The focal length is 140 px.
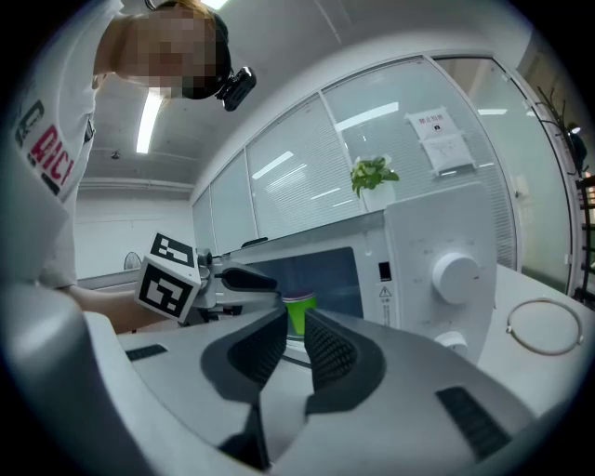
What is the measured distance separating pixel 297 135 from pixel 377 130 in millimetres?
723

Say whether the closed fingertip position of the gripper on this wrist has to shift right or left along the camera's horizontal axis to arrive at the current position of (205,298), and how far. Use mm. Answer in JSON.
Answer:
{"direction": "left", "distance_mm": 110}

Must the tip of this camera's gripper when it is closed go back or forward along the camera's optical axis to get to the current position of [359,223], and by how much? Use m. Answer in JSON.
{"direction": "forward", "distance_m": 0.044}

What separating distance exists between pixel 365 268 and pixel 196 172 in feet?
12.284

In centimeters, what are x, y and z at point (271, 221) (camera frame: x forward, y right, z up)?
(140.3, -29.9, 16.4)

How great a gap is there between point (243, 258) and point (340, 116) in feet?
4.354

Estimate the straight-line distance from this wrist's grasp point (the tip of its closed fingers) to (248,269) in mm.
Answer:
156

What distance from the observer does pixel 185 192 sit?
9.171 feet

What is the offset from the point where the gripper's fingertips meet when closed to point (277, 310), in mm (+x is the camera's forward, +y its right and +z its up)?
(-5, -11, -3)

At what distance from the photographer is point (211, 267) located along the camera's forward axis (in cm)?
18.9

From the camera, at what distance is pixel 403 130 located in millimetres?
706

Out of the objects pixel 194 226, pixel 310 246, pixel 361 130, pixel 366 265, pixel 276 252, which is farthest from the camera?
pixel 194 226

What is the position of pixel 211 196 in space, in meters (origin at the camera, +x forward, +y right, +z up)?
(2.161, -1.556, 0.723)

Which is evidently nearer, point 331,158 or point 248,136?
point 331,158

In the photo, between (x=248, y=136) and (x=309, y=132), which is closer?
(x=309, y=132)

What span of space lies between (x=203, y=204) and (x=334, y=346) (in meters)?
3.101

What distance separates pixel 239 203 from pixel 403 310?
74.39 inches

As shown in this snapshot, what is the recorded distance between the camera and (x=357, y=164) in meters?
0.287

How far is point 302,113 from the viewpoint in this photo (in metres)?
1.120

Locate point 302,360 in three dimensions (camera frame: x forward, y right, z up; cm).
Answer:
(21.4, 0.4, -23.1)

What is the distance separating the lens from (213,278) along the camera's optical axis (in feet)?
0.590

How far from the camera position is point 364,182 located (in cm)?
26.5

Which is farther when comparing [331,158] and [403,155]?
[331,158]

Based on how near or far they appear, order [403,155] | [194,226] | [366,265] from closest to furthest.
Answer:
1. [366,265]
2. [403,155]
3. [194,226]

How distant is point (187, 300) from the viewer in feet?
0.385

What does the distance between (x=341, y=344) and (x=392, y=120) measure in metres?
1.308

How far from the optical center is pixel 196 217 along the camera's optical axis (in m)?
2.642
